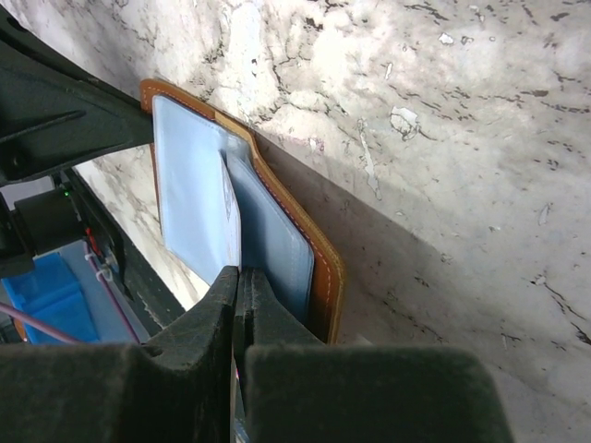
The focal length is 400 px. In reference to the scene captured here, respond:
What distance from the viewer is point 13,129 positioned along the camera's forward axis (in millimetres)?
182

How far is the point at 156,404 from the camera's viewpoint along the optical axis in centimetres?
3.5

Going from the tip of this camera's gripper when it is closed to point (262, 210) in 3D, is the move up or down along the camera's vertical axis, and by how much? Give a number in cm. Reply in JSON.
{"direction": "up", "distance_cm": 2.3}

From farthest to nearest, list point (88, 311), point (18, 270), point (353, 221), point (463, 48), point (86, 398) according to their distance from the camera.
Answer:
point (88, 311) > point (18, 270) > point (353, 221) > point (463, 48) > point (86, 398)

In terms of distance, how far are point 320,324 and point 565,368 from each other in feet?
0.221

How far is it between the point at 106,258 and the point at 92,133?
0.234 metres

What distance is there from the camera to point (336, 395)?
0.032 meters

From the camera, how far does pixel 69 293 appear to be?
720 millimetres

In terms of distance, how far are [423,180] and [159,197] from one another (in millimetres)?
152

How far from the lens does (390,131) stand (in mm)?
109

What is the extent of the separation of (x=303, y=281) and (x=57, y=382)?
0.107 meters

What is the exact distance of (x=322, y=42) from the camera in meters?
0.114

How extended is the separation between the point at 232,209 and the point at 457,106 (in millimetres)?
87

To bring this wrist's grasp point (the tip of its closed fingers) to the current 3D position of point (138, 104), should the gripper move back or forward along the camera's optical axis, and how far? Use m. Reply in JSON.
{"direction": "forward", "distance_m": 0.052}

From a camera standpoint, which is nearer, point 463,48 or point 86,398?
point 86,398

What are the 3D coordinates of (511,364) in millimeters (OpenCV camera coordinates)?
(56, 37, 108)

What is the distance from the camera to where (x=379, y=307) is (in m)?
0.138

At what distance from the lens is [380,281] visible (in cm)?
13.2

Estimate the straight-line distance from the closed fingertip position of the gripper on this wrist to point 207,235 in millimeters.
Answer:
53

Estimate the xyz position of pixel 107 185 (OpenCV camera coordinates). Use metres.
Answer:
(-0.166, -0.031, 0.341)

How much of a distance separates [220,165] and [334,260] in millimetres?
65

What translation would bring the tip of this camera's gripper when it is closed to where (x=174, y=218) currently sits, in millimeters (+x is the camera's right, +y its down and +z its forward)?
(-46, -21, 63)

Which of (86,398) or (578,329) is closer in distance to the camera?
(86,398)

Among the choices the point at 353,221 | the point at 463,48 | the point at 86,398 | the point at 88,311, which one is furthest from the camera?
the point at 88,311

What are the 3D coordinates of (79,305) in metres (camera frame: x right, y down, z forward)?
(-0.419, 0.163, 0.741)

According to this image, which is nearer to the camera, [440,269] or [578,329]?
[578,329]

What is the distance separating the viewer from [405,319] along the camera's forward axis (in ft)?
0.429
